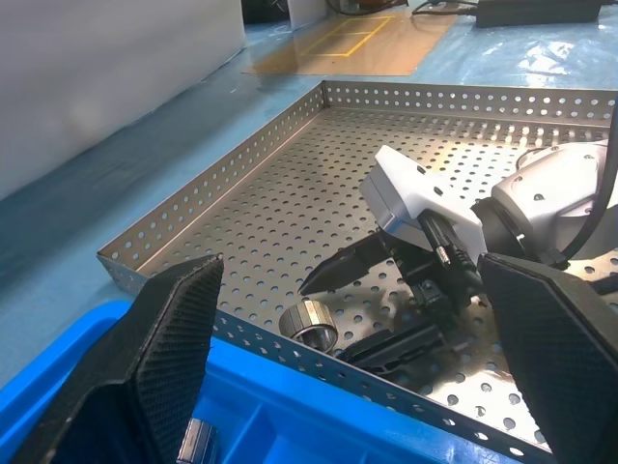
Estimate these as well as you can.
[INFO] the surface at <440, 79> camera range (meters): 0.574
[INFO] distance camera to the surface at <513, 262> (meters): 0.089
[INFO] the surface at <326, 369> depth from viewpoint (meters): 0.208
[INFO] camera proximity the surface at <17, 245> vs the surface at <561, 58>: surface at <17, 245>
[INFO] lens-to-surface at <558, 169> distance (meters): 0.209
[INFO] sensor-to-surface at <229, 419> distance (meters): 0.207
